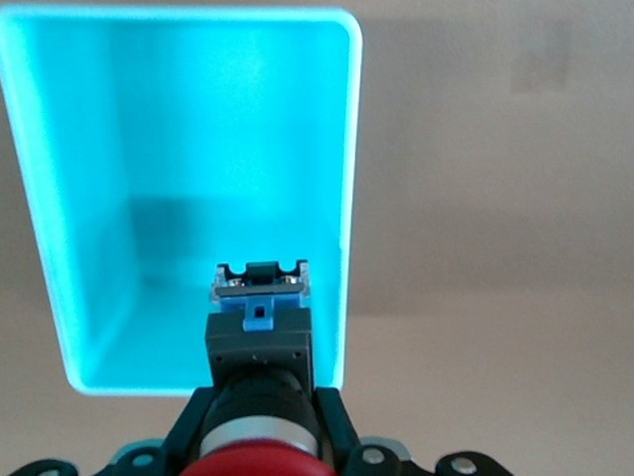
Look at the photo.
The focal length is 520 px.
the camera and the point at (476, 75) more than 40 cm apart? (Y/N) N
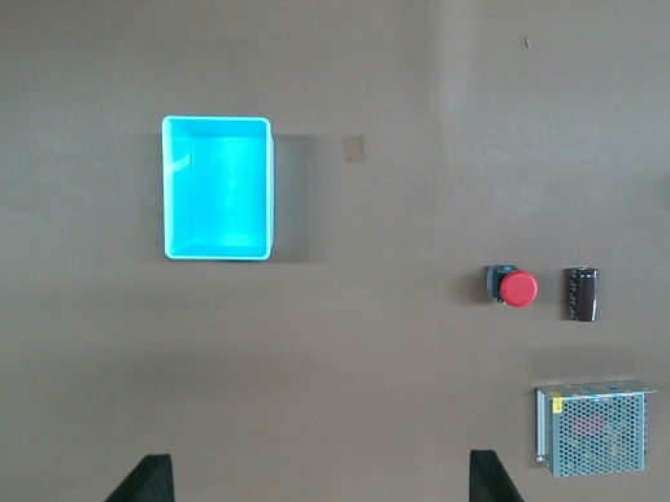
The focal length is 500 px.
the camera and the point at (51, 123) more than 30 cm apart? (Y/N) Y
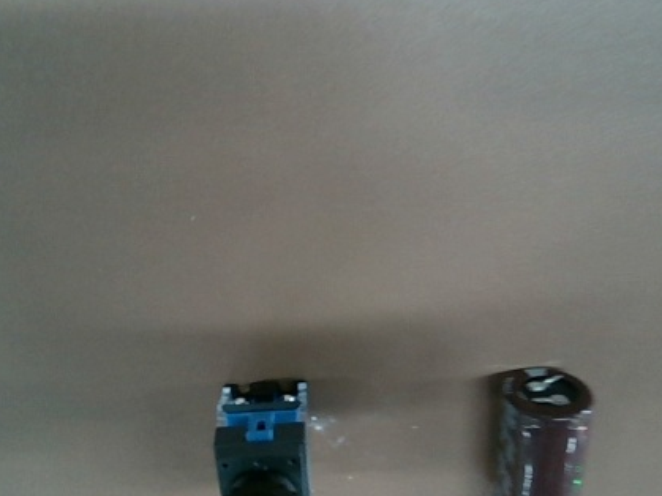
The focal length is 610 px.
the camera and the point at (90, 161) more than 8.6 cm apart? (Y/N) Y
